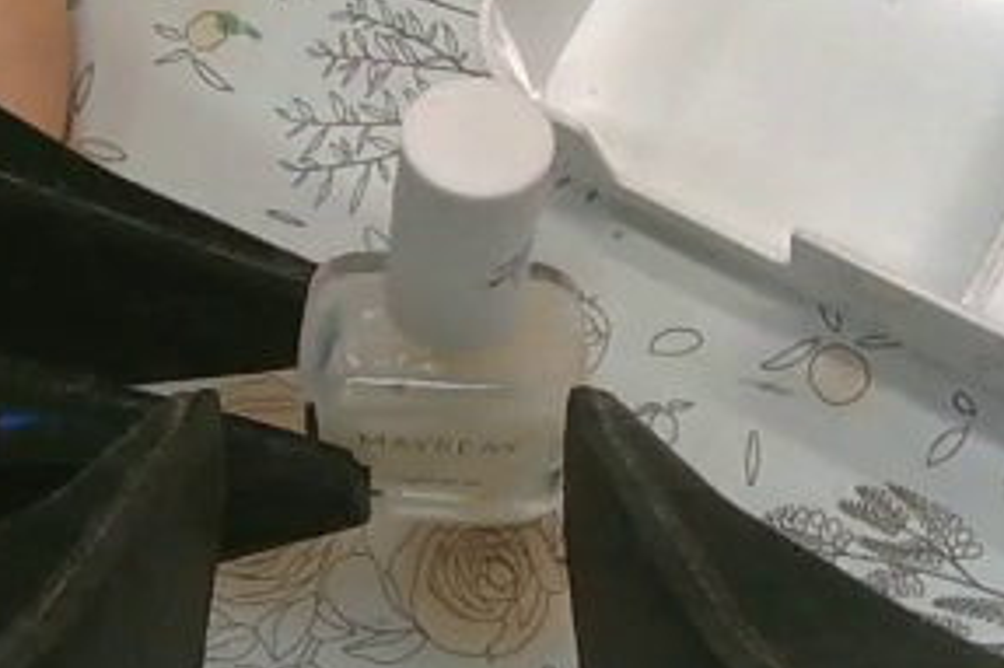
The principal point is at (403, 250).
Find the small polish bottle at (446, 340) in the camera frame (x forward, y left, z up) and report its coordinates in m.
[0.157, -0.005, -0.010]

